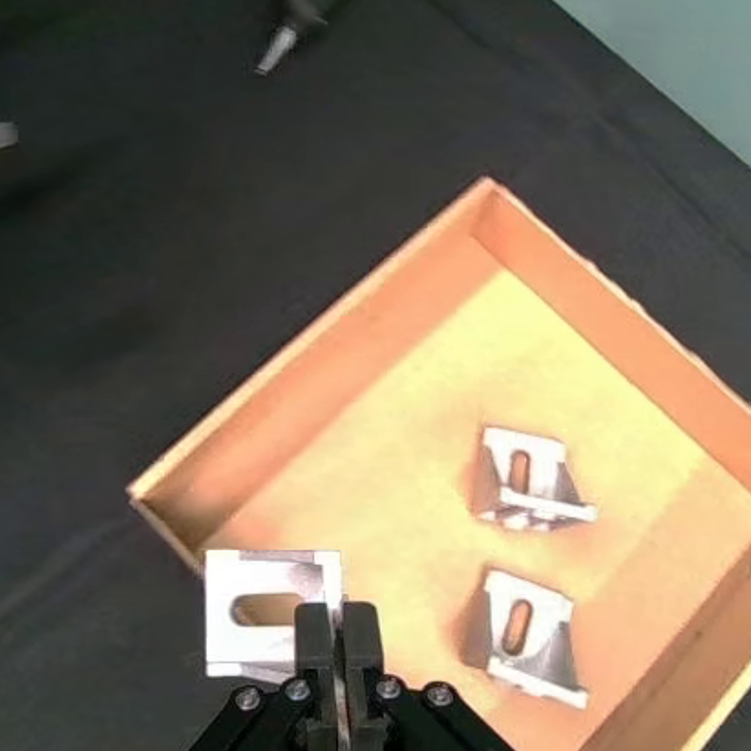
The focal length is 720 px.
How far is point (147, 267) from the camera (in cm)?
33.2
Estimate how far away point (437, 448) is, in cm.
31.0
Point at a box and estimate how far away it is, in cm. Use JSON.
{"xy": [344, 448], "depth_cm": 30.8}
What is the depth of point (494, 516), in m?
0.294
